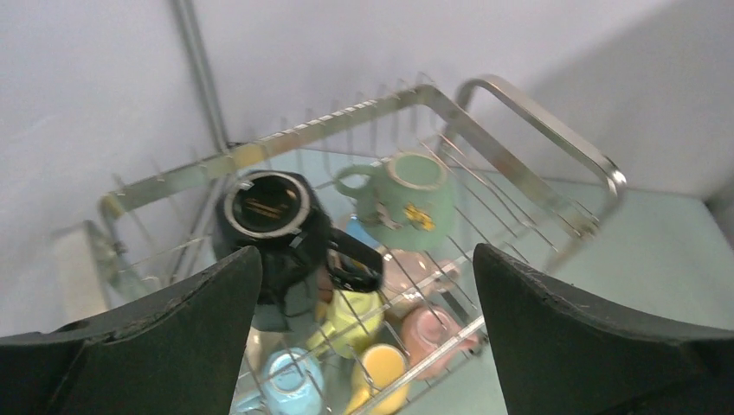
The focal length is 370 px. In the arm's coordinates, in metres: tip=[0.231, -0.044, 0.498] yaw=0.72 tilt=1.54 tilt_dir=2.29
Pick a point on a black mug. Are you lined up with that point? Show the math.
Black mug: pixel (273, 220)
Where the gripper would land if it went straight down: below the image
Gap right in the image ≈ -0.048 m
Gap up in the image ≈ 0.048 m
Image right, in the arm's axes = (cos(yaw), sin(yaw)) = (cos(0.72), sin(0.72)) = (0.752, 0.659)
Image up, in the arm's axes = (-sin(yaw), cos(yaw)) = (-0.659, 0.752)
Move = gap right * image right + gap up * image up = -0.048 * (0.752, 0.659) + 0.048 * (-0.659, 0.752) = (-0.068, 0.004) m
New position = tip + move = (0.231, -0.044) + (-0.068, 0.004) = (0.163, -0.040) m
Distance to move = sqrt((-0.068)^2 + 0.004^2) = 0.068 m
Lined up (within 0.02 m)? 0.068 >= 0.02, so no
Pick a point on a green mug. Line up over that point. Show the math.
Green mug: pixel (403, 198)
Where the gripper would land if it went straight down: below the image
Gap right in the image ≈ 0.040 m
Gap up in the image ≈ 0.115 m
Image right, in the arm's axes = (cos(yaw), sin(yaw)) = (cos(0.72), sin(0.72)) = (0.752, 0.659)
Image up, in the arm's axes = (-sin(yaw), cos(yaw)) = (-0.659, 0.752)
Move = gap right * image right + gap up * image up = 0.040 * (0.752, 0.659) + 0.115 * (-0.659, 0.752) = (-0.046, 0.113) m
New position = tip + move = (0.231, -0.044) + (-0.046, 0.113) = (0.185, 0.069) m
Distance to move = sqrt((-0.046)^2 + 0.113^2) = 0.122 m
Lined up before the move (within 0.02 m)? 0.122 >= 0.02, so no
